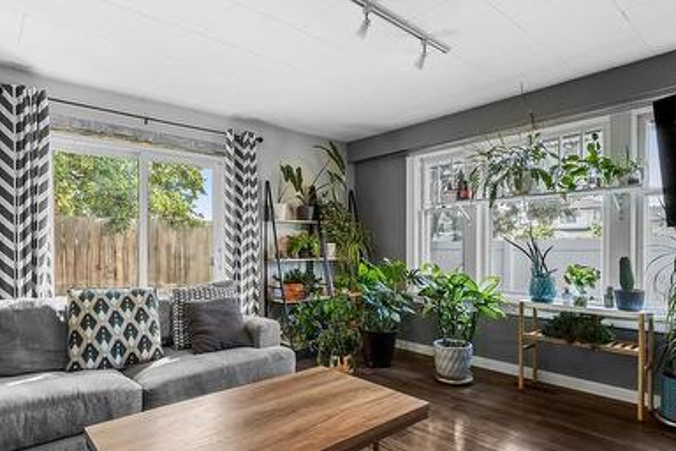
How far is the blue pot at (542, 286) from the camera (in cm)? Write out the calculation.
Edge pixels: (543, 273), (543, 303)
Real size ≈ 22.8 cm
Size in the image = 303 - 273 = 30 px
Focal length ≈ 420 px
Depth = focal length * real size / size in the image = 420 * 22.8 / 30 = 319.2 cm
